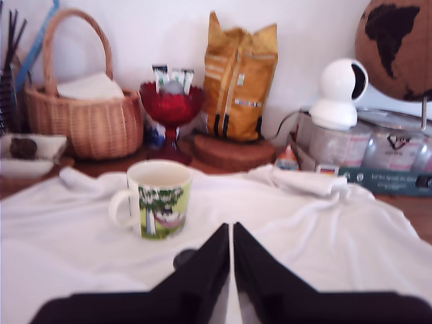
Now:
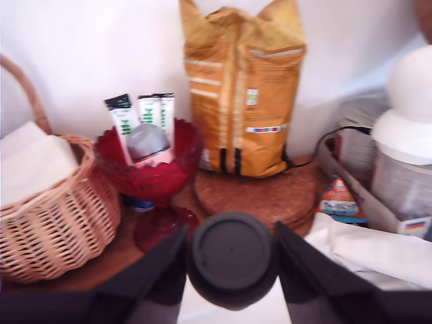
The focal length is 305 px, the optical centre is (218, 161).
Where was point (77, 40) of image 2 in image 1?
[143, 30]
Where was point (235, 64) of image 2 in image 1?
[234, 59]
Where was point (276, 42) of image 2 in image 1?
[260, 48]
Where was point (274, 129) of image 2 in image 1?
[252, 104]
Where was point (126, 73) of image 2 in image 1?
[167, 58]
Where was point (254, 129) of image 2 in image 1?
[239, 101]
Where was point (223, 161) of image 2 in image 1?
[217, 124]
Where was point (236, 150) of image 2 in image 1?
[226, 116]
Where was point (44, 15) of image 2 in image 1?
[129, 12]
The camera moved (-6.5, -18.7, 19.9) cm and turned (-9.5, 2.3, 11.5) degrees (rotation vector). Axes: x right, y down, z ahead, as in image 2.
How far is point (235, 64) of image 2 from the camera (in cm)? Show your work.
Same point in image 1: (234, 59)
Lens distortion: small
With the camera's turn undone = (234, 59) rotated by (9.5, -2.3, -11.5) degrees = (195, -1)
Shift in y = -1 - 64 = -65 px
Pixels from centre = -1 - 161 = -162 px
Depth = (focal length × move down - pixels from centre × move ahead) / shift = (305 × (-18.7) - (-162) × 19.9) / (-65) = (-5703.5 - (-3223.8)) / (-65) = -2479.7 / (-65) = 38.1 cm
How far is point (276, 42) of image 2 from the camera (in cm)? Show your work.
Same point in image 1: (260, 48)
Lens distortion: small
With the camera's turn undone = (260, 48) rotated by (9.5, -2.3, -11.5) degrees = (220, -19)
Shift in y = -19 - 42 = -61 px
Pixels from centre = -19 - 161 = -180 px
Depth = (focal length × move down - pixels from centre × move ahead) / shift = (305 × (-18.7) - (-180) × 19.9) / (-61) = (-5703.5 - (-3582)) / (-61) = -2121.5 / (-61) = 34.8 cm
